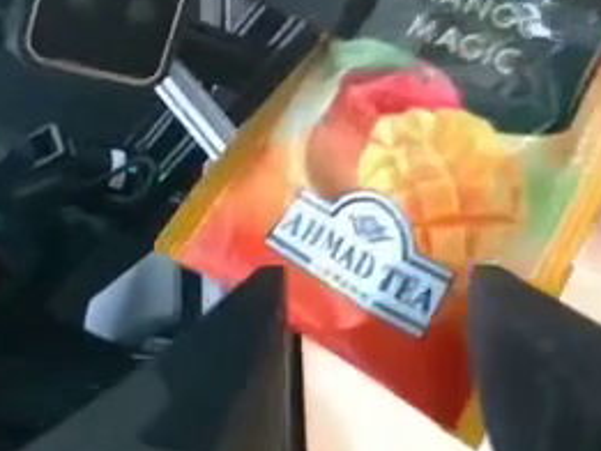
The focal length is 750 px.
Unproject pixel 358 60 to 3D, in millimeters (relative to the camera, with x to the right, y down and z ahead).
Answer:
(10, -29, 128)

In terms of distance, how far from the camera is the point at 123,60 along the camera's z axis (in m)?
0.220

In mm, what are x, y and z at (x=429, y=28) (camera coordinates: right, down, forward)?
(22, -34, 125)

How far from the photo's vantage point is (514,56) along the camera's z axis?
0.120 meters

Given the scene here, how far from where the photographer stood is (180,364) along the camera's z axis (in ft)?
0.240

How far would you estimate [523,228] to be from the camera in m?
0.114

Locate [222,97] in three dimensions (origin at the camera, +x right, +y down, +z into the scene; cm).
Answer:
(-5.5, -9.1, 52.9)

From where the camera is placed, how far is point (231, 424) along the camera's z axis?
63 mm

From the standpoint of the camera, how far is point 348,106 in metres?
0.127

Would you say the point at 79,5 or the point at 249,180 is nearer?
the point at 249,180

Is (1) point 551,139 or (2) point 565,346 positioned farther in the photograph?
(1) point 551,139

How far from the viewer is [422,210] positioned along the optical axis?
11.9cm

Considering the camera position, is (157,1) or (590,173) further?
(157,1)

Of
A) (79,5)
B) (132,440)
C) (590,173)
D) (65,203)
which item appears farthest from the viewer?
(65,203)

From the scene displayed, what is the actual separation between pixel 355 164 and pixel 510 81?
0.028m

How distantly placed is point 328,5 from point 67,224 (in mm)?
561

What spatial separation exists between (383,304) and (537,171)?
32mm

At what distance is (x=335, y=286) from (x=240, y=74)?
16.99 inches

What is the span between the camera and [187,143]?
672 mm

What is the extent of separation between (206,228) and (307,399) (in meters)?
0.330

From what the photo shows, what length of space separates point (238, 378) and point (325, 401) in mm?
367

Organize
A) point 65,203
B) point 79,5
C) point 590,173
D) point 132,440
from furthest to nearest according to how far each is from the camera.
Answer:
point 65,203
point 79,5
point 590,173
point 132,440

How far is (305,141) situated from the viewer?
12.8cm
